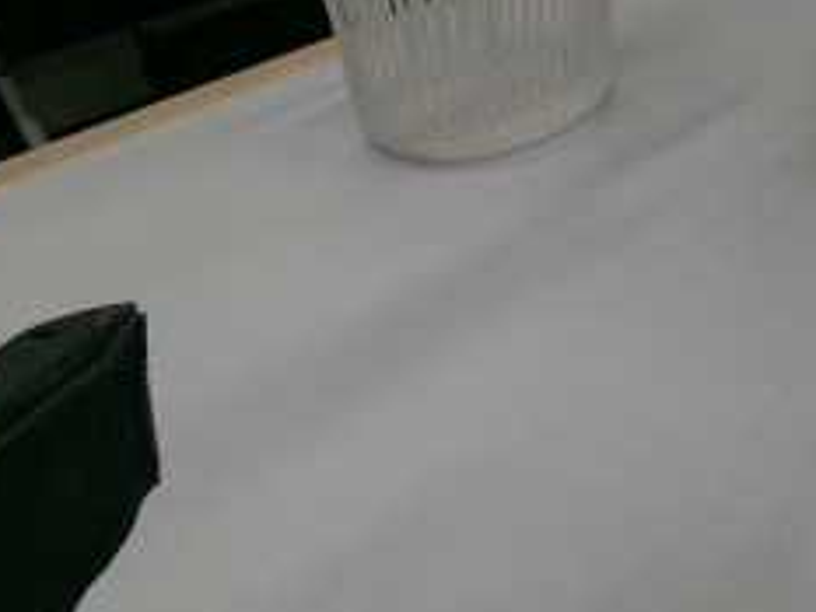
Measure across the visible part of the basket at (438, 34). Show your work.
Real size ≈ 12.1 cm
Edge pixels: (337, 34), (611, 34)
Size in the image = 611 - 337 = 274 px
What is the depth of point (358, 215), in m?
0.314
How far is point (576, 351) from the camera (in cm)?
23.2
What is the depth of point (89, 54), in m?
1.470
